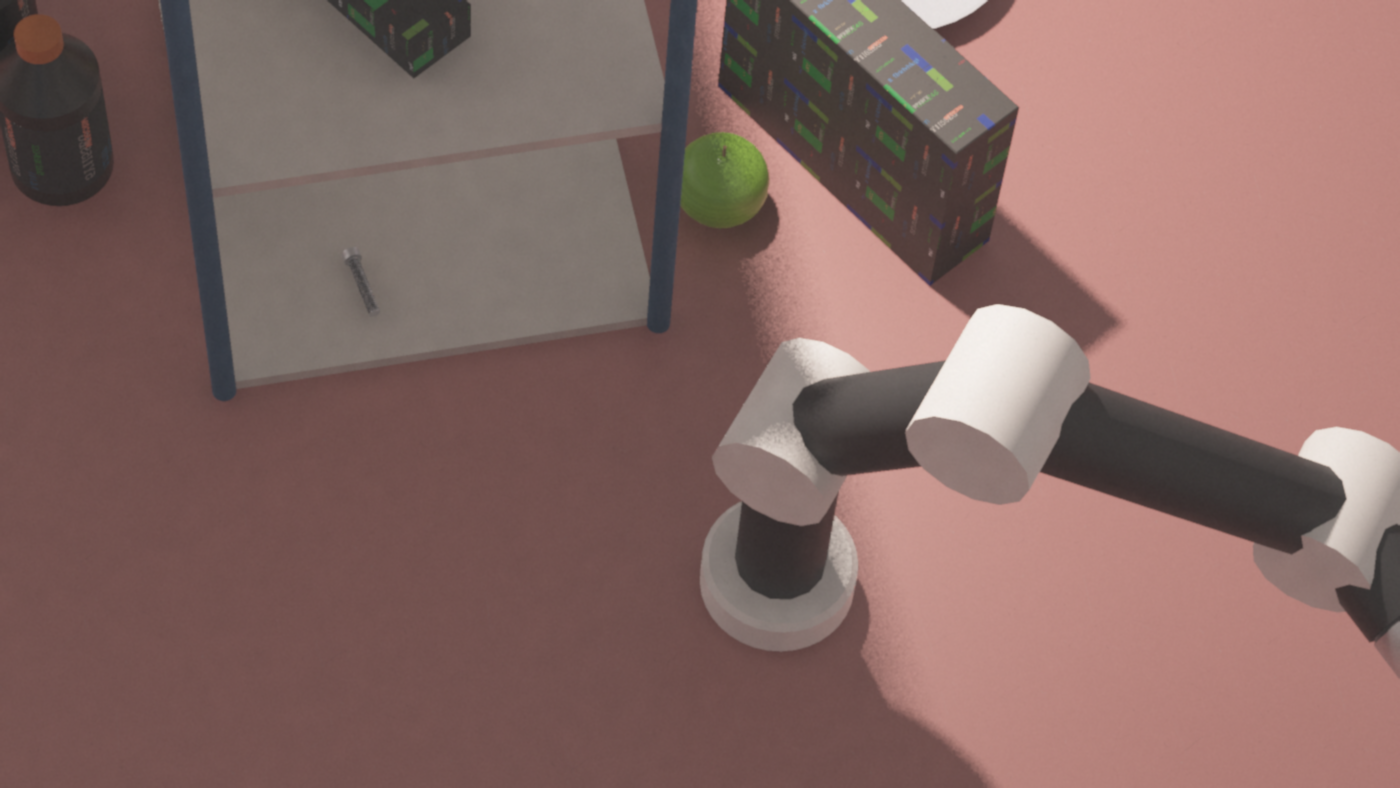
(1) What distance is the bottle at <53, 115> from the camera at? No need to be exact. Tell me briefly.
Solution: Depth: 2.3m.
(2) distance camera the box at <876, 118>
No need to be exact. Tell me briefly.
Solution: 2.3m.
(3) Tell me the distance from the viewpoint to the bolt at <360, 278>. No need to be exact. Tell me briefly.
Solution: It's about 2.3m away.
